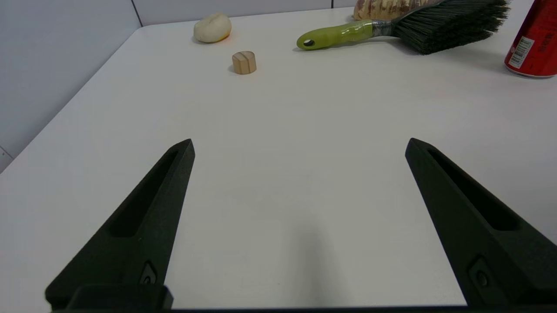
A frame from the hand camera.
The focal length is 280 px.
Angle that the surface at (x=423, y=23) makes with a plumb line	58 degrees
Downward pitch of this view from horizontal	42 degrees
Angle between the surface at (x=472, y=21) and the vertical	15 degrees
